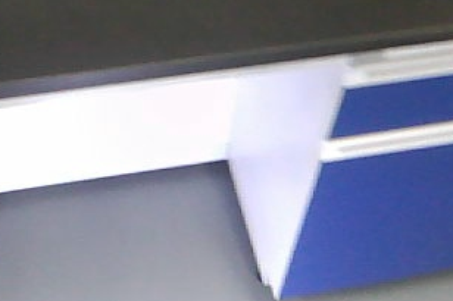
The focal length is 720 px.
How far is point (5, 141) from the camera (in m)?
1.331
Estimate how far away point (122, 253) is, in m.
1.430
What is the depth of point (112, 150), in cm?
140.3
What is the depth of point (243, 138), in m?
1.418
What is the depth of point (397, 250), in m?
1.125
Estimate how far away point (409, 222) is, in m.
1.062
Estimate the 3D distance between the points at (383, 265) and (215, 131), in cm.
40.6
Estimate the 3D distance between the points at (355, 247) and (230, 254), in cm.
37.5
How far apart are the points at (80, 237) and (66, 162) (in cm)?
16.4
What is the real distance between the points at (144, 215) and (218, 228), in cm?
15.3
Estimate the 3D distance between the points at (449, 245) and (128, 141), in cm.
59.3
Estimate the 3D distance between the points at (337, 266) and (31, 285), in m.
0.592
